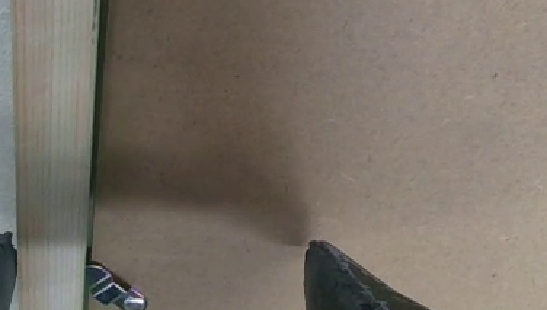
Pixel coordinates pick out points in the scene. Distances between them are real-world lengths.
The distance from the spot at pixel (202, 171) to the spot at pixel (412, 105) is 51 mm.
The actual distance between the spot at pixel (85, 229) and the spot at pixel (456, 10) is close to 98 mm.
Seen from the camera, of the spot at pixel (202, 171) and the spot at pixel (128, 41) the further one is the spot at pixel (202, 171).
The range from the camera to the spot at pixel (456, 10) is 139 mm.
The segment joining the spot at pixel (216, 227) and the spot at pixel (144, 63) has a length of 49 mm.
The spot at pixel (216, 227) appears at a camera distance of 161 mm.
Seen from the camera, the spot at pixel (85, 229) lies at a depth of 149 mm.
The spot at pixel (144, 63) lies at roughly 134 mm from the camera.
